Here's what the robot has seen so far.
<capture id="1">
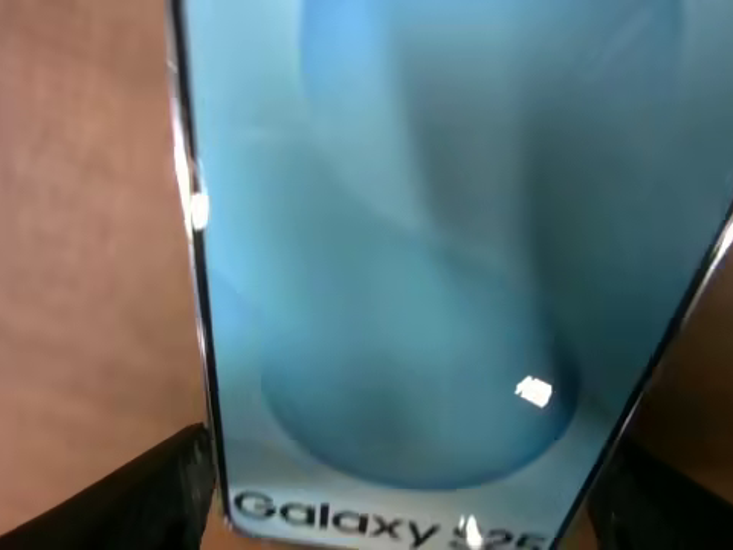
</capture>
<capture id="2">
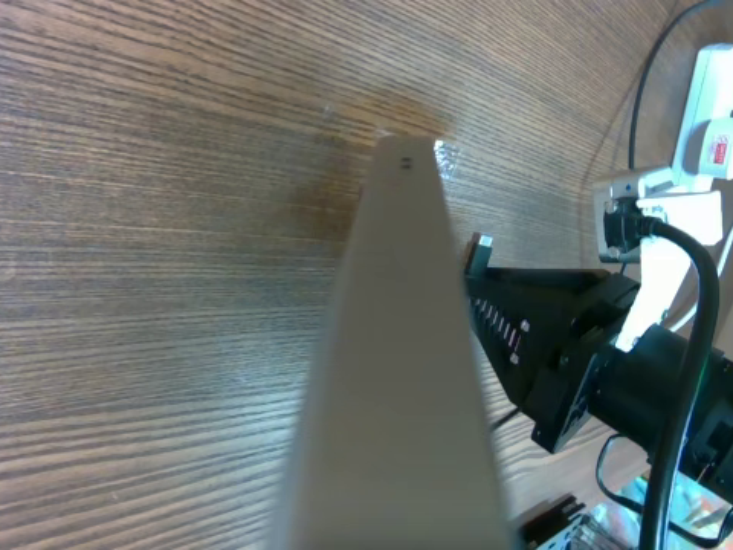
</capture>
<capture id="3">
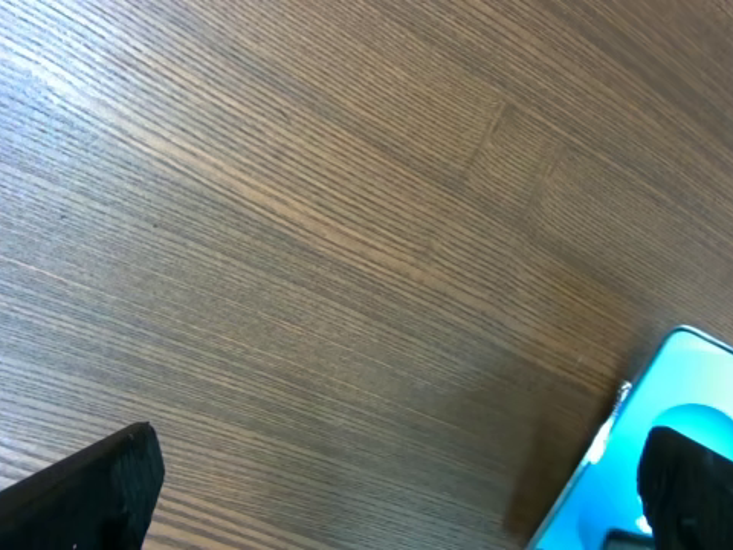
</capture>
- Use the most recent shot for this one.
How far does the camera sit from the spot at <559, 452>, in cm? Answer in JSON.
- {"result_cm": 25.5}
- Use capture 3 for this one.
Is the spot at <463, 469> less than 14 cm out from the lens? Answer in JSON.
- {"result": false}
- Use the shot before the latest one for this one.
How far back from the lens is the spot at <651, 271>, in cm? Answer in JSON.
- {"result_cm": 20.4}
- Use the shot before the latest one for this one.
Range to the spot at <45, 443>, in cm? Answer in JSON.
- {"result_cm": 19.0}
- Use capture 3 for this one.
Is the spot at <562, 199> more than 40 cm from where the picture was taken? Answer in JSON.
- {"result": false}
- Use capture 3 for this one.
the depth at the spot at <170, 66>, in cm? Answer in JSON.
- {"result_cm": 19.9}
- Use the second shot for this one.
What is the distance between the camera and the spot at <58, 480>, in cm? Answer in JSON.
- {"result_cm": 19.8}
